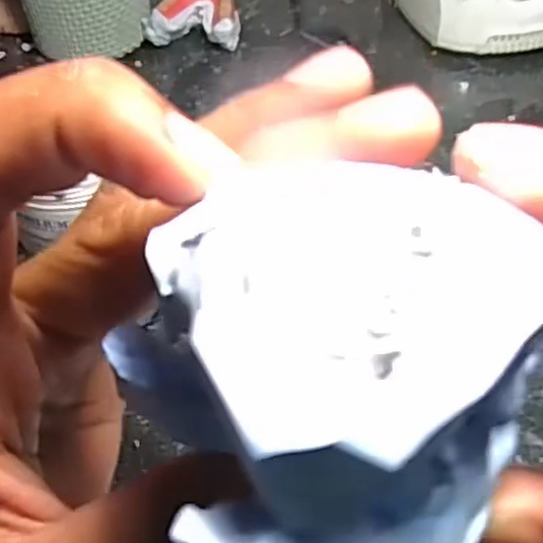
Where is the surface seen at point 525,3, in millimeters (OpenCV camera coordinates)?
(156, -166, 456)

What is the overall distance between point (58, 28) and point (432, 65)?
0.254 metres

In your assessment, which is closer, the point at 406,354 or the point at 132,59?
the point at 406,354

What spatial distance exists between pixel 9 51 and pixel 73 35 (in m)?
0.080

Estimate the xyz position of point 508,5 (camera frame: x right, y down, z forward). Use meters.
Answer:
(0.147, -0.166, 0.456)

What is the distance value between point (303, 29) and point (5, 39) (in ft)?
0.751

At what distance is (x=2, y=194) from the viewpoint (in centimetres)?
9.5

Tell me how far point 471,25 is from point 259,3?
0.554ft

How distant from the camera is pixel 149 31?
0.490 metres

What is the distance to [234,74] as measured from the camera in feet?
1.594

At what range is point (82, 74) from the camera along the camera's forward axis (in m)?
0.090

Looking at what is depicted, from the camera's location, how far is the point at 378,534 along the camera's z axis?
67 mm

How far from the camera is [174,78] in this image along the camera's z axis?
0.500m

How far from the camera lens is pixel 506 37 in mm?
467

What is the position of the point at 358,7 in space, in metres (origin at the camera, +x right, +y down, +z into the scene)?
(0.063, -0.195, 0.532)

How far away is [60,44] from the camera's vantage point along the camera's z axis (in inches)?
18.90

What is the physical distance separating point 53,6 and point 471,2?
0.270 m

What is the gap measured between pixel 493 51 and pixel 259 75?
0.153 metres

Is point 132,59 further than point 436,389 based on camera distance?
Yes

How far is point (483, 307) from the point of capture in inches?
2.46
